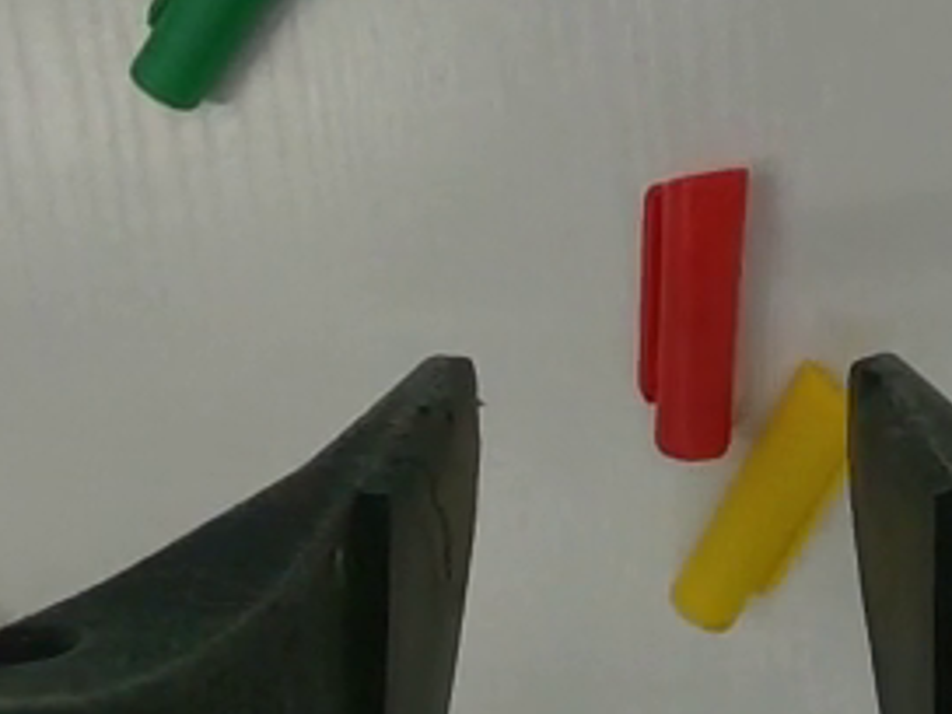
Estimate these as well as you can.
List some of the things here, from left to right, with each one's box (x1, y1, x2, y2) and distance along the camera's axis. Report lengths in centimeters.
1. red marker cap: [637, 168, 749, 462]; 18.8 cm
2. yellow marker cap: [672, 360, 847, 630]; 19.5 cm

